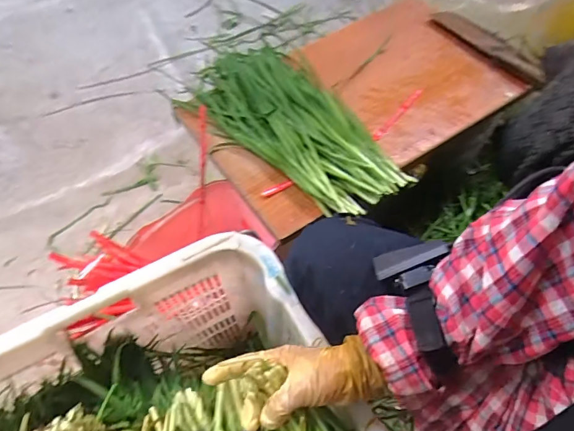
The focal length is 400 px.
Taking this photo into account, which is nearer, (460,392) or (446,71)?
(460,392)

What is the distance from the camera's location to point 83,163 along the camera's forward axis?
118.5 cm

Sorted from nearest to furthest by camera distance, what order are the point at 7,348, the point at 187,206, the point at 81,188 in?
the point at 7,348, the point at 187,206, the point at 81,188

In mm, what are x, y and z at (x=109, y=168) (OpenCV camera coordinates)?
(-519, -137, 1176)

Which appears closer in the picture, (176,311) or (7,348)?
(7,348)

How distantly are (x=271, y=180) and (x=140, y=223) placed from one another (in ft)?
1.612

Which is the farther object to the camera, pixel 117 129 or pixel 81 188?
pixel 117 129

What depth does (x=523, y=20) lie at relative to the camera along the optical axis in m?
1.119

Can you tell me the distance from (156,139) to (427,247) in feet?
3.396

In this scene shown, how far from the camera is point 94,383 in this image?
0.535 metres

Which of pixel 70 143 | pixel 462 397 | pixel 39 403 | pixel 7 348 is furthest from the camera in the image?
pixel 70 143

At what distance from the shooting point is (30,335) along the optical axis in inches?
18.28

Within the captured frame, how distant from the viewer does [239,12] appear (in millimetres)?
1671

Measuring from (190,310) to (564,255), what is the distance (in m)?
0.490

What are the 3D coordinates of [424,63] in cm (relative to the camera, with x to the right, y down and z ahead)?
(27.3, -30.2, 83.7)

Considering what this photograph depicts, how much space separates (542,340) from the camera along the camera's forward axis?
31.5 centimetres

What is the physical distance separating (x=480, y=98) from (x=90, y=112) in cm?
111.3

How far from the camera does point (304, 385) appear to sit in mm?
351

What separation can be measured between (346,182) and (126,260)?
1.277 feet

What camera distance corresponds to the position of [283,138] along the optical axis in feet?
2.181

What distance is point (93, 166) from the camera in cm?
118.2

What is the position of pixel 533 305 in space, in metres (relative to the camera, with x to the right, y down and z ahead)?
(0.193, 0.071, 0.317)

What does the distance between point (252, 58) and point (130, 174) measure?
502 millimetres
